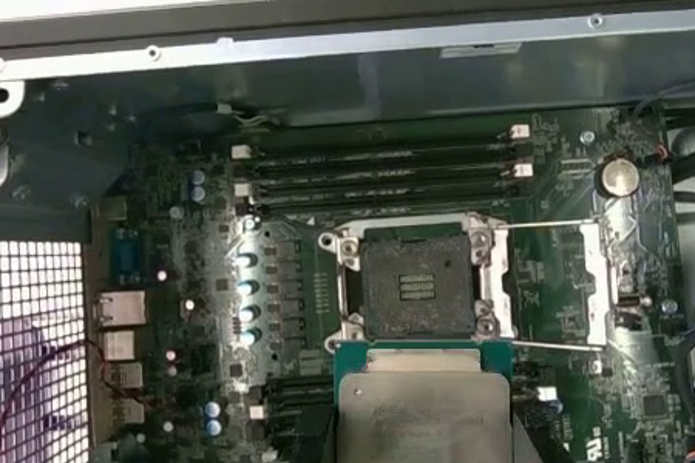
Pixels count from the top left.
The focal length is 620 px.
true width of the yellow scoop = Not in this picture.
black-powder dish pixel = No black-powder dish visible.
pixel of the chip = column 422, row 443
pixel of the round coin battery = column 618, row 178
